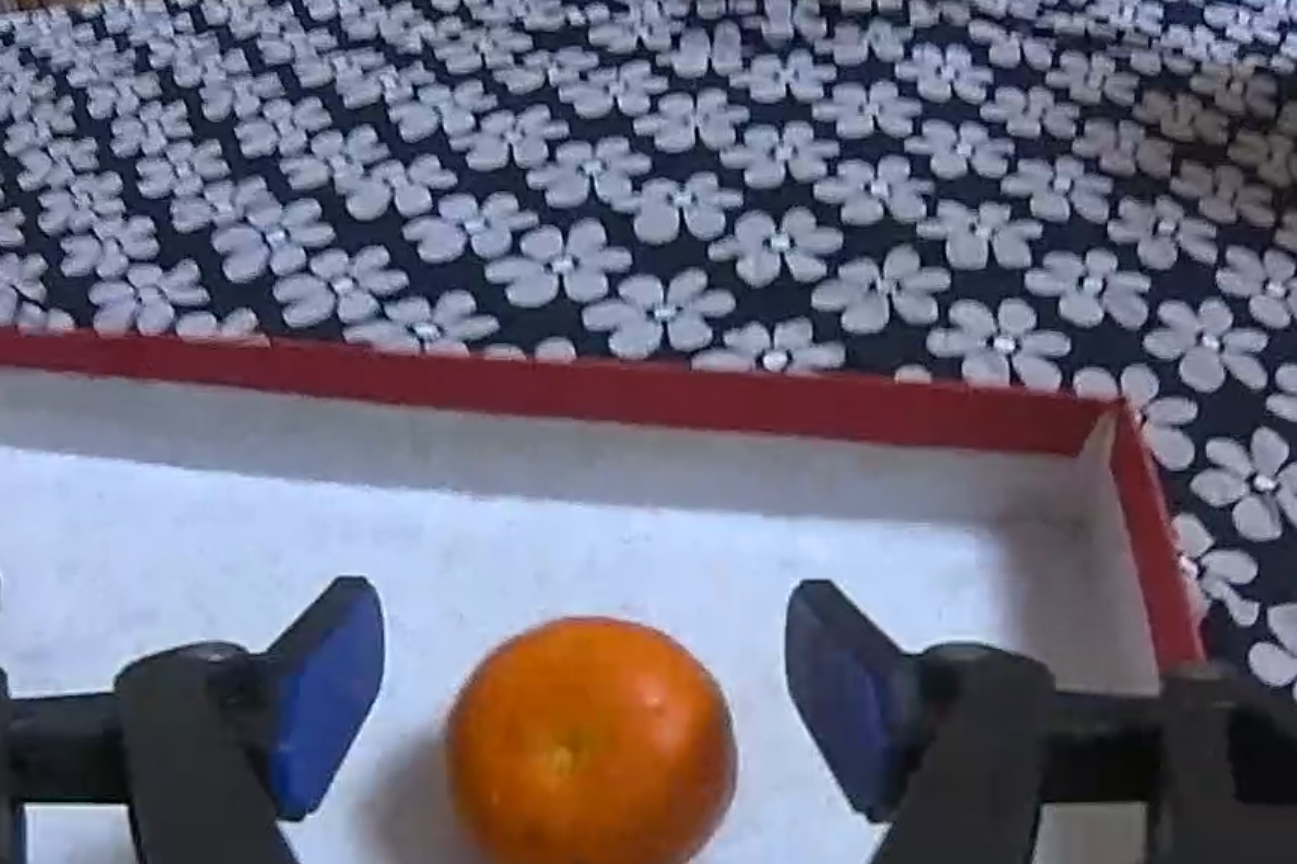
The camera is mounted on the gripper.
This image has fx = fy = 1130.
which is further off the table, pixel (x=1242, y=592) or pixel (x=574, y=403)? pixel (x=574, y=403)
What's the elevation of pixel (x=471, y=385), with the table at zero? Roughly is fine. approx. 34 mm
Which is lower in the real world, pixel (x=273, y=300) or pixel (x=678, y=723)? pixel (x=273, y=300)
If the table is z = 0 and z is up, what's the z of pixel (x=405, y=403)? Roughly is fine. approx. 28 mm
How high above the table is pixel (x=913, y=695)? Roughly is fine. approx. 92 mm
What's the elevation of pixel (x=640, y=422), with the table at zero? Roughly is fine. approx. 27 mm
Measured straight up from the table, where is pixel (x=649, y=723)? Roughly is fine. approx. 34 mm
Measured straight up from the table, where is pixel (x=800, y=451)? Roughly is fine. approx. 23 mm
